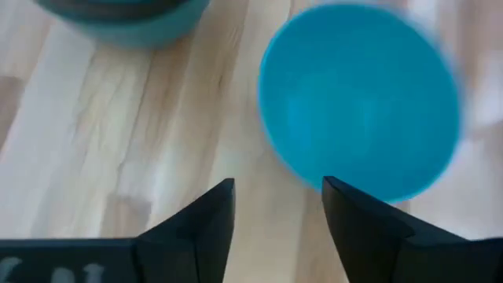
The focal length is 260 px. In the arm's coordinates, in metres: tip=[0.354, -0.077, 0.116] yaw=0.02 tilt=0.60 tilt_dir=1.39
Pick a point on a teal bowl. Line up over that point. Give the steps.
Teal bowl: at (360, 101)
Going straight down, the gripper lands at: (247, 198)
Offset right in the image ≈ 0.104 m
Offset up in the image ≈ 0.088 m
Image right, in the arm's axes = (cos(yaw), sin(yaw)) = (cos(0.02), sin(0.02)) = (1.000, 0.020)
Image up, in the arm's axes = (-sin(yaw), cos(yaw)) = (-0.020, 1.000)
Move = offset right × image right + offset up × image up = 0.104 × (1.000, 0.020) + 0.088 × (-0.020, 1.000) = (0.102, 0.090) m
Target = tip + move = (0.354, -0.077) + (0.102, 0.090) = (0.456, 0.013) m
Length of the move = √(0.102² + 0.090²) = 0.136 m
Lined up to begin with (within 0.02 m)? 0.136 ≥ 0.02, so no
